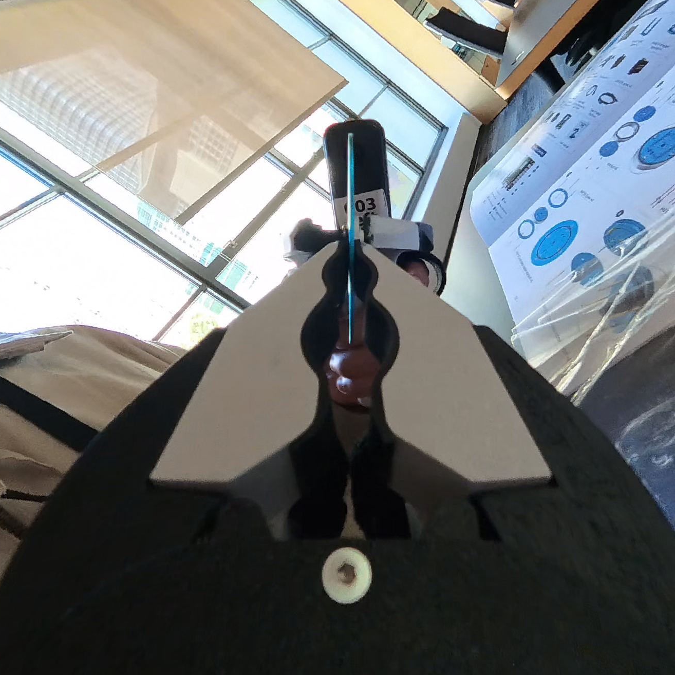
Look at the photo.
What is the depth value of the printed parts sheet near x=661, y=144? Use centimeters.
23.4 cm
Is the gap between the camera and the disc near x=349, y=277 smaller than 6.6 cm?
no
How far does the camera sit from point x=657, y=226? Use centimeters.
20.5 cm
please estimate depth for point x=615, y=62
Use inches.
12.5 in
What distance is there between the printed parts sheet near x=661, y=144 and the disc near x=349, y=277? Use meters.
0.245 m
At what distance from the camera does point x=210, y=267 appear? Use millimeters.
2131 mm
